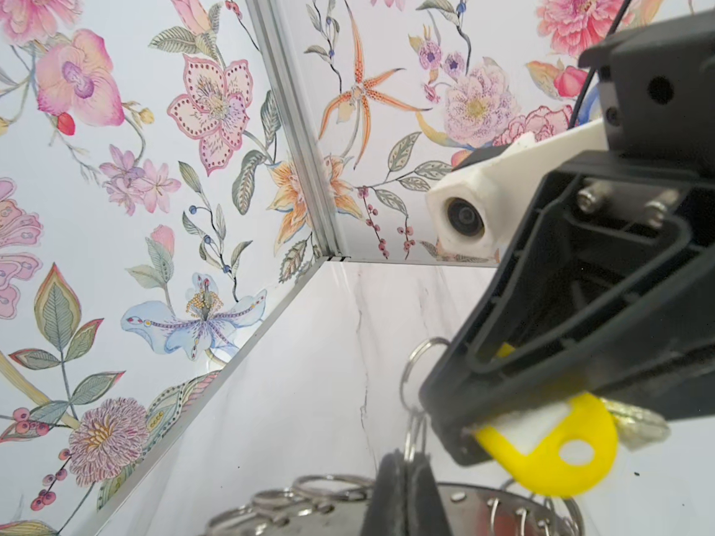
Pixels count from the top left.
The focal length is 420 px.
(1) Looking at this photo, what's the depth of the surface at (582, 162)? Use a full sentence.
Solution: The depth of the surface at (582, 162) is 0.119 metres.
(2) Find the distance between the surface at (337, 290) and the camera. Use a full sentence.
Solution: The depth at the surface at (337, 290) is 0.731 metres.
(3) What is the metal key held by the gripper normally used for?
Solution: A key is normally used for opening and closing a lock.
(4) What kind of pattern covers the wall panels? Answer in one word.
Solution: Floral
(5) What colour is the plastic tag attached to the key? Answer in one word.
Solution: Yellow
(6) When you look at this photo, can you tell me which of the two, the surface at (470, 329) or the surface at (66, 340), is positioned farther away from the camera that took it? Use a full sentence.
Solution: Of the surface at (470, 329) and the surface at (66, 340), the more distant from the viewpoint is the surface at (66, 340).
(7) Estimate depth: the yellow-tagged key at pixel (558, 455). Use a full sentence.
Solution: The estimated depth of the yellow-tagged key at pixel (558, 455) from the camera is 0.078 metres.
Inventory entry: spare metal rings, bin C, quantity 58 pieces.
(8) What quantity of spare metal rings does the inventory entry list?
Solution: The entry lists 58 pieces.
